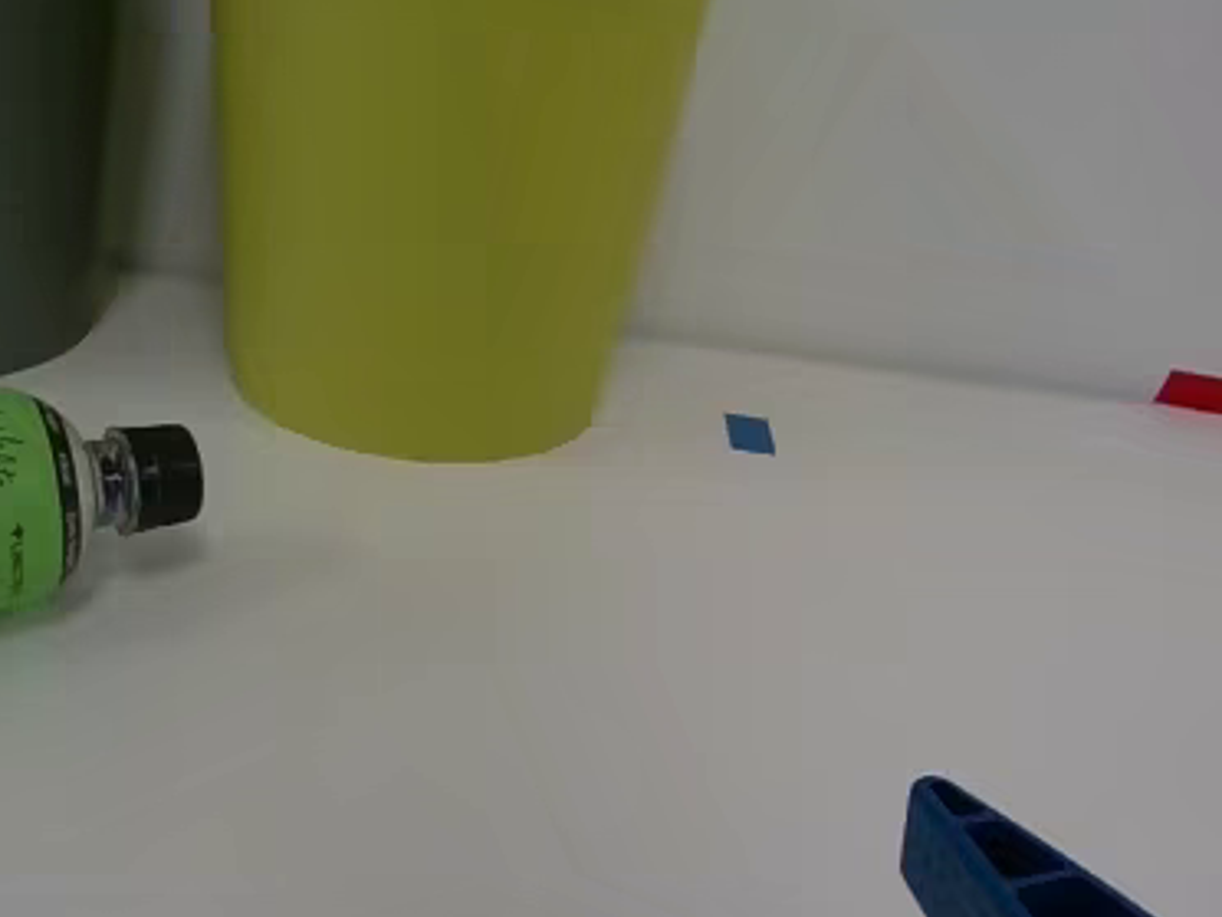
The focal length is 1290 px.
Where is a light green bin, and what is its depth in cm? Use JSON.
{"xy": [448, 93], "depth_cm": 41.9}
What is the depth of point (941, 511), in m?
0.505
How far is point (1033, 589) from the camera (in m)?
0.454
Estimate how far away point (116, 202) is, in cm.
63.5
